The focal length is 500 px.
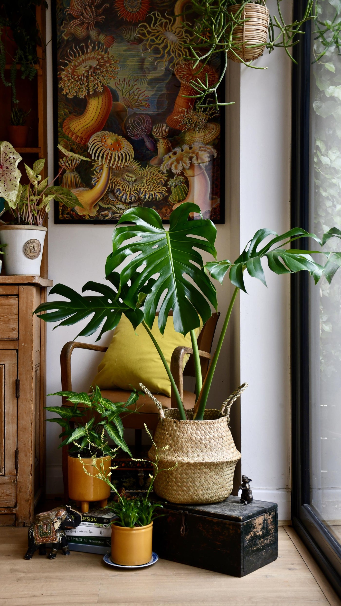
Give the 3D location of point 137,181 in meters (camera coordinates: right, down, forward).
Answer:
(-0.17, -0.64, 2.62)

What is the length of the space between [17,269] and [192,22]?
1562 mm

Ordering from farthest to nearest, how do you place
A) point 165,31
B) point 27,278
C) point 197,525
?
point 165,31, point 27,278, point 197,525

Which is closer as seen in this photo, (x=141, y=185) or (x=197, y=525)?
(x=197, y=525)

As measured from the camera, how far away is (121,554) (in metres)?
1.66

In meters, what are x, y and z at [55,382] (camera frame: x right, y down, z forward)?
(-0.60, 0.42, 2.61)

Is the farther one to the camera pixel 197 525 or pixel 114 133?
pixel 114 133

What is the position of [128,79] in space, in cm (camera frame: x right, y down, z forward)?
(-22, -117, 260)

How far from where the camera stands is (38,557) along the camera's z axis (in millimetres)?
1784

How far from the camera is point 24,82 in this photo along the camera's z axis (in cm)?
262

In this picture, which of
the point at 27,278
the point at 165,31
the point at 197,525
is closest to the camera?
the point at 197,525

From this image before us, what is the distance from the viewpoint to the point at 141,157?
103 inches

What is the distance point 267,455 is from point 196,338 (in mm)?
625

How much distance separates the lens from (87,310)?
6.06 ft

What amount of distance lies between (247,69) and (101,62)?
83 centimetres

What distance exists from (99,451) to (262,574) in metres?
0.72

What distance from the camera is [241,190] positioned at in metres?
2.20

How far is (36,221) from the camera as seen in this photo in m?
2.33

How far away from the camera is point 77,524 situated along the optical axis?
1760 mm

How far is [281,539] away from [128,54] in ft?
7.87

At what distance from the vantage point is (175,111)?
261 cm

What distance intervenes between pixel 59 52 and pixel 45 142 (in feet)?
1.61

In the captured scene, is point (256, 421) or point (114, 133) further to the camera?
point (114, 133)
